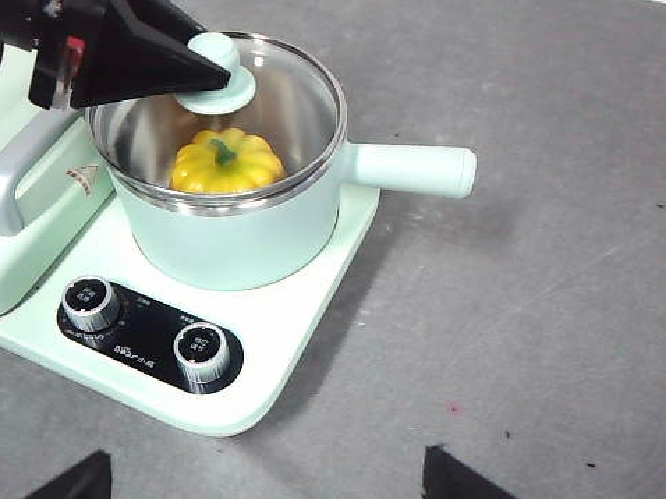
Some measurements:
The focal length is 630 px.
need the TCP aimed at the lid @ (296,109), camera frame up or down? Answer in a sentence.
I'd say up.

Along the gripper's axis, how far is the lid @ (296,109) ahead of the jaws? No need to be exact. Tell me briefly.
Approximately 0.34 meters.

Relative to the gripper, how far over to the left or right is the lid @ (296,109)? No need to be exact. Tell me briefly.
Should be 0.02 meters right.

